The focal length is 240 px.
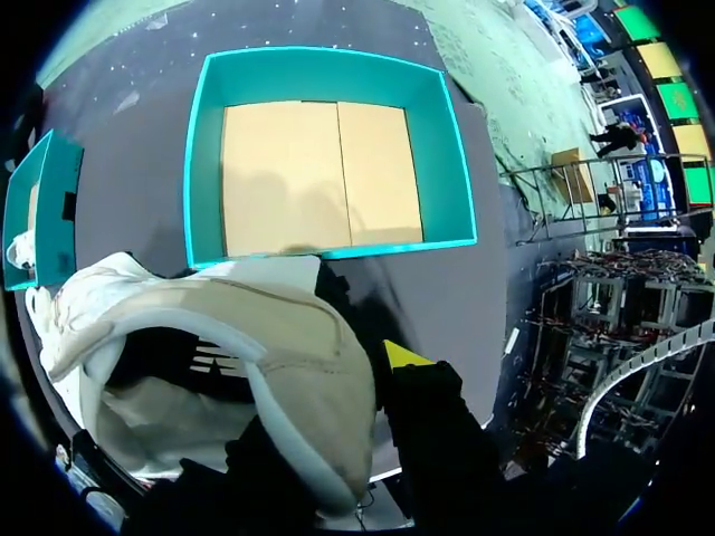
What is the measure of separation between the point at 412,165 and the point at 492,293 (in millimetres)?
358

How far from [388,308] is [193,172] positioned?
37.5 cm

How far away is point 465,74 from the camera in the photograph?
1.501 metres

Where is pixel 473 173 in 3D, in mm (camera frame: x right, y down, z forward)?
(262, -197, 494)

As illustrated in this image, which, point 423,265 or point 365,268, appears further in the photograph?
point 423,265

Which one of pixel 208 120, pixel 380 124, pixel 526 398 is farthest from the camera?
pixel 526 398

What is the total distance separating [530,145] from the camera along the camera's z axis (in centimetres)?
177.7

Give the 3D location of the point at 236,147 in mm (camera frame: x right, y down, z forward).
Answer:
(-209, -181, 324)

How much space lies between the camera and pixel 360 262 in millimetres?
406

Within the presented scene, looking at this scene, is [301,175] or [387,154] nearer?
[301,175]

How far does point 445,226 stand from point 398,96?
0.264m

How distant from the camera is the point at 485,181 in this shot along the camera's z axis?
20.05 inches

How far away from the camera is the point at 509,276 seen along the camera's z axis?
164.5cm

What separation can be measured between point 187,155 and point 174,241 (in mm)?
182

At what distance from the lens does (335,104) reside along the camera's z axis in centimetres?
37.6

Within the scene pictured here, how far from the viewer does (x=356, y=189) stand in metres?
0.395

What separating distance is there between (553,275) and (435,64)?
236.7cm

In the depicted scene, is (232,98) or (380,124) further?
(380,124)

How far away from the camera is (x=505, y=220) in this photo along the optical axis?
1618 mm

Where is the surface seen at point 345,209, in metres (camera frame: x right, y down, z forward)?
(-0.028, -0.079, 0.389)

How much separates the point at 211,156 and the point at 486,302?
0.627 meters

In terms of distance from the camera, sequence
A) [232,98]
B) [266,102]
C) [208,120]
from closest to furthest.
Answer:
1. [208,120]
2. [232,98]
3. [266,102]

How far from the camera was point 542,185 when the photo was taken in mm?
1839
